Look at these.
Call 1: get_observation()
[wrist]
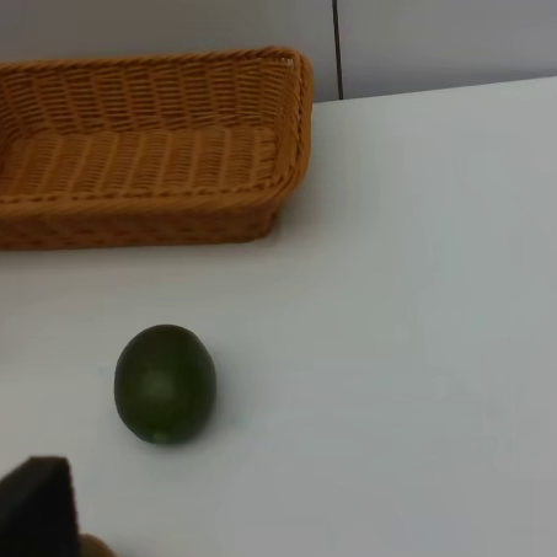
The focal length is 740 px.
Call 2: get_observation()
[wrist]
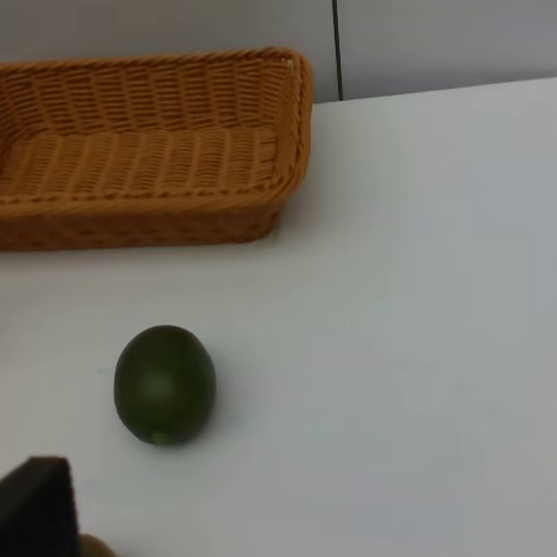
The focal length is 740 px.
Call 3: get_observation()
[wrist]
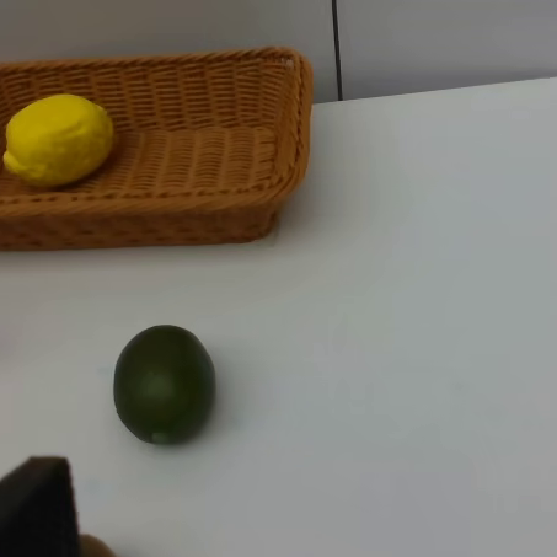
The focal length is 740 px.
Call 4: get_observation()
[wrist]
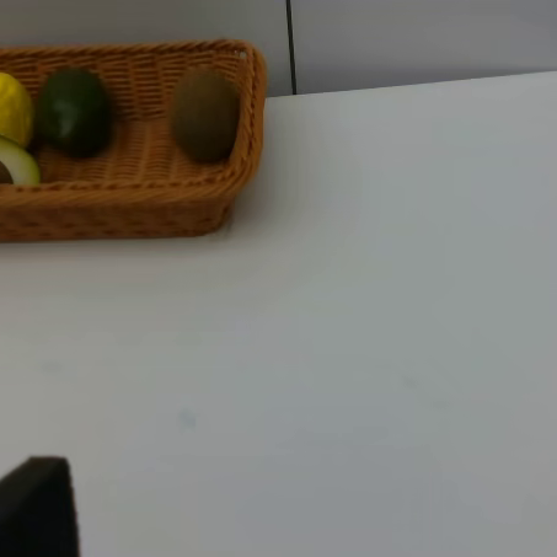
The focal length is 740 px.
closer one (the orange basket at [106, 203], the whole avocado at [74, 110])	the orange basket
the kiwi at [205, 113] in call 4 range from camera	55.9 cm
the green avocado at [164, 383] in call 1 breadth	5.7 cm
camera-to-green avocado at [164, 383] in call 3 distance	40.9 cm
